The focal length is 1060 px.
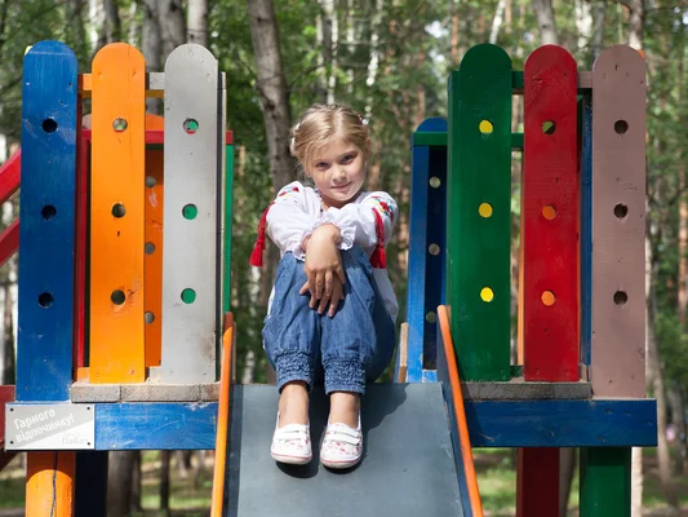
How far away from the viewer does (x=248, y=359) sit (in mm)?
16461

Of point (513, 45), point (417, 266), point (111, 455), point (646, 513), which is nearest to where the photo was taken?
point (417, 266)

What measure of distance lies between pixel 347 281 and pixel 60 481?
1233mm

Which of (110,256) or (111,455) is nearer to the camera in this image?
(110,256)

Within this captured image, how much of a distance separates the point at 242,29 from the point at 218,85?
35.2 ft

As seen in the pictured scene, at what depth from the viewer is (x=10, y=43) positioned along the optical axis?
1695 centimetres

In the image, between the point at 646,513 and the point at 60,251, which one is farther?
the point at 646,513

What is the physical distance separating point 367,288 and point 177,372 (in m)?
0.72

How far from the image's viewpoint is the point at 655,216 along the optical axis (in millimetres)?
18283

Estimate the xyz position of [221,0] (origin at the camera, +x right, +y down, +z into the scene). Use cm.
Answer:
(-179, -376, 1550)

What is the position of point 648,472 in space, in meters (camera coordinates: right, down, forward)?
(7.36, 5.16, 25.62)

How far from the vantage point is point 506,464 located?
2489 centimetres

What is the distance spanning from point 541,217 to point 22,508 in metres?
17.1

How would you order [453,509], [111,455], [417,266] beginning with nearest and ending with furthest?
1. [453,509]
2. [417,266]
3. [111,455]

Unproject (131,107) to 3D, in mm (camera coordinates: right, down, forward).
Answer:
(-740, -523, 3696)

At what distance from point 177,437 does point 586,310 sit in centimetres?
153

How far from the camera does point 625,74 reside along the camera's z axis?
12.3 feet

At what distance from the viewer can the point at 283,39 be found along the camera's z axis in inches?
660

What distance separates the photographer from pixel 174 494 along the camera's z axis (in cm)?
2108

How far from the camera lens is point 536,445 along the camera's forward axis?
3.75 meters

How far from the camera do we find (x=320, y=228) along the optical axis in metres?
3.51

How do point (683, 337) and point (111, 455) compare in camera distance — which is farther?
point (683, 337)

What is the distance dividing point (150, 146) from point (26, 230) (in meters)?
1.61
